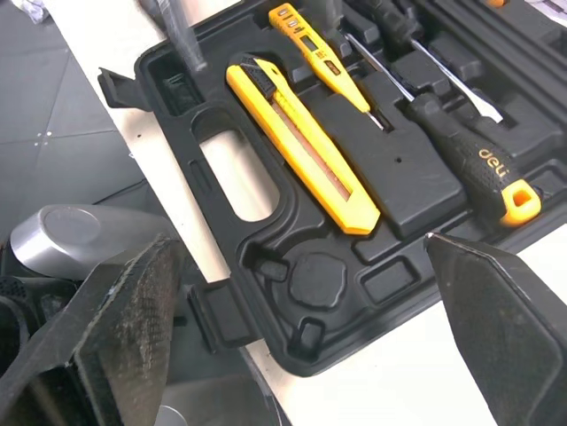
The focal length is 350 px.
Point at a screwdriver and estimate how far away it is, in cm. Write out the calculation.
Position in the image: (286, 18)
Endpoints: (319, 76), (338, 59)
Span in pixels = √((338 − 319)² + (76 − 59)²) = 25 px
True span ≈ 1.6 cm
Distance from the camera = focal length × true span / span in pixels = 350 × 1.6 / 25 = 22.4 cm
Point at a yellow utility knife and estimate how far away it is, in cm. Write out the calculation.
Position in the image: (254, 79)
Endpoints: (284, 157), (322, 130)
Span in pixels = √((322 − 284)² + (157 − 130)²) = 47 px
True span ≈ 2.6 cm
Distance from the camera = focal length × true span / span in pixels = 350 × 2.6 / 47 = 19.4 cm
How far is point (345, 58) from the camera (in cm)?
21.5
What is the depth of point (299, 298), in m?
0.16
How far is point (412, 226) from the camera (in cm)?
16.7
